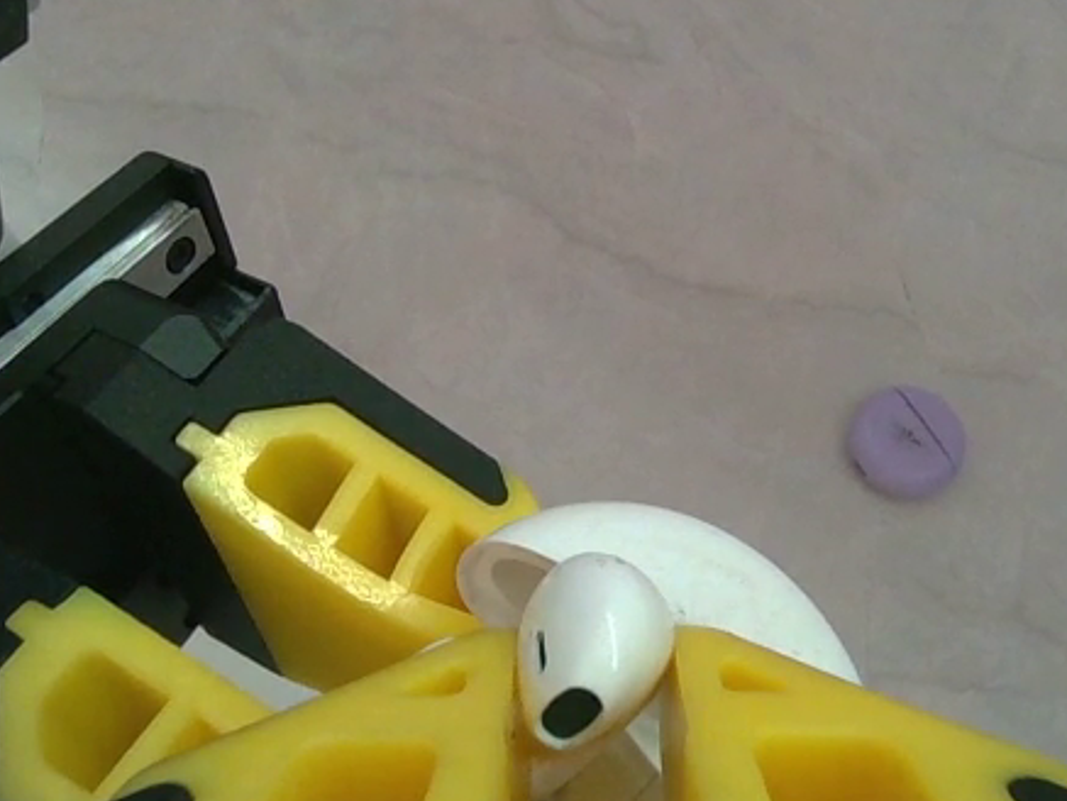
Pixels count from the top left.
### Which of the purple round disc or the earbud at (x=599, y=631) would be the wrong answer to 'which is bigger in real life?'
(A) the earbud
(B) the purple round disc
A

### Would it be wrong to call the earbud at (x=599, y=631) the larger one compared with the purple round disc?
(A) no
(B) yes
B

### Which side edge of the image does the purple round disc manage to be nearer to than the earbud at (x=599, y=631), right or left?
(A) left
(B) right
B

### To put the earbud at (x=599, y=631) on the opposite side of the purple round disc in the camera's view, should it be moved right or left?
(A) right
(B) left
A

